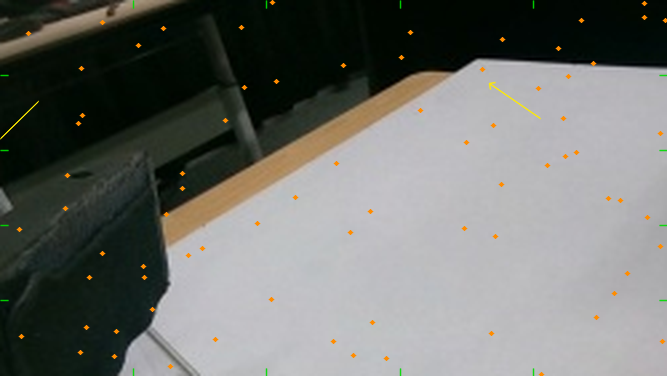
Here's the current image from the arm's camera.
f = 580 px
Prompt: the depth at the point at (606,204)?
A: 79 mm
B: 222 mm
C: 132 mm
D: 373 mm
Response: D

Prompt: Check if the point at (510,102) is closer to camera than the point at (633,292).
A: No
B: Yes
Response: A

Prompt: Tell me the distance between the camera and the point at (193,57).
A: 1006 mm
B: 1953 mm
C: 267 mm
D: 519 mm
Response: B

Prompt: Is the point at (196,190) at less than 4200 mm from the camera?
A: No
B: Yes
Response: B

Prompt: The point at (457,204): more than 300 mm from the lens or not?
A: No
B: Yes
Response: B

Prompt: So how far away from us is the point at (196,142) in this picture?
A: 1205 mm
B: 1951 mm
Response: B

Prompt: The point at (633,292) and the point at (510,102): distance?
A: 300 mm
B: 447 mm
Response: A

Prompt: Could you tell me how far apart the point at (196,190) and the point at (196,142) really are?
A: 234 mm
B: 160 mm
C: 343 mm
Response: A

